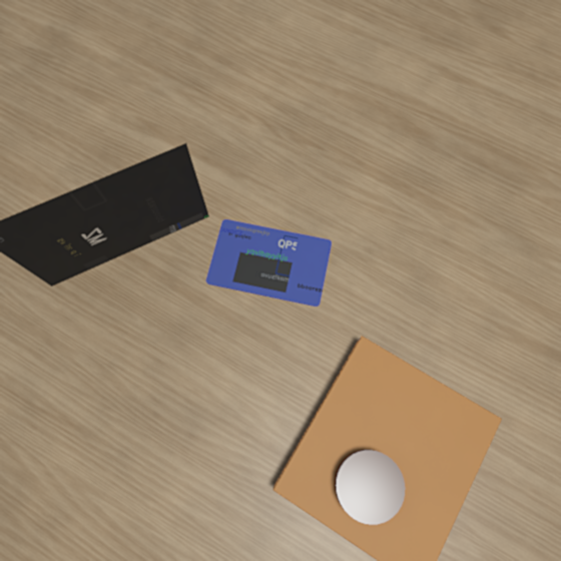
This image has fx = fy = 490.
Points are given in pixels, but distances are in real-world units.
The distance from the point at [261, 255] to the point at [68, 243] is 13.4 centimeters.
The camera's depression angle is 72 degrees.
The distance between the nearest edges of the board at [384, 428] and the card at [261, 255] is 3.8 centimeters.
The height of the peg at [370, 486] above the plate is 1.2 centimeters.
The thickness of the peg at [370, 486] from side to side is 4.1 centimeters.
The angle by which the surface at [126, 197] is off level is 90 degrees.
